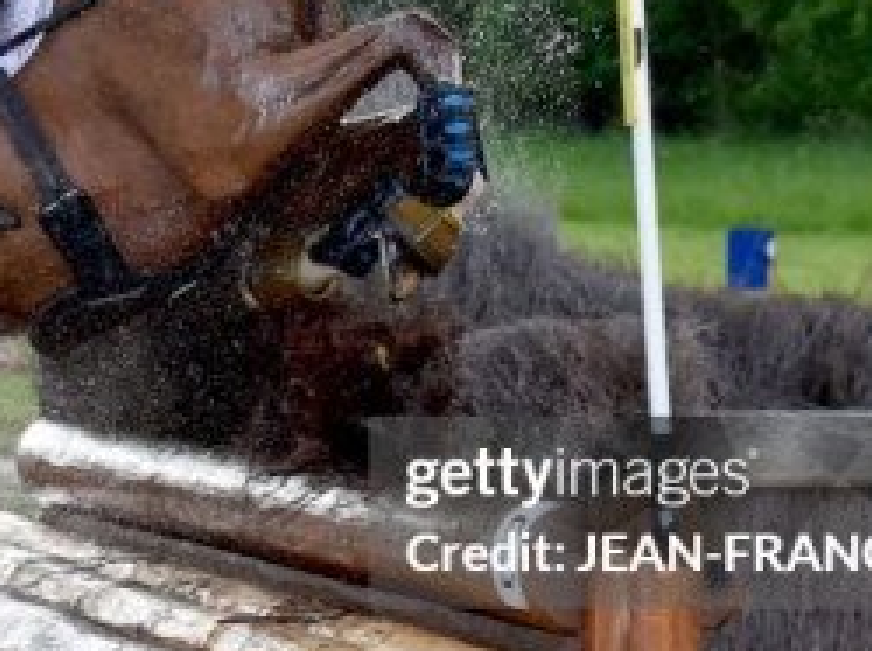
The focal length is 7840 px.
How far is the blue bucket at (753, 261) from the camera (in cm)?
1985.9
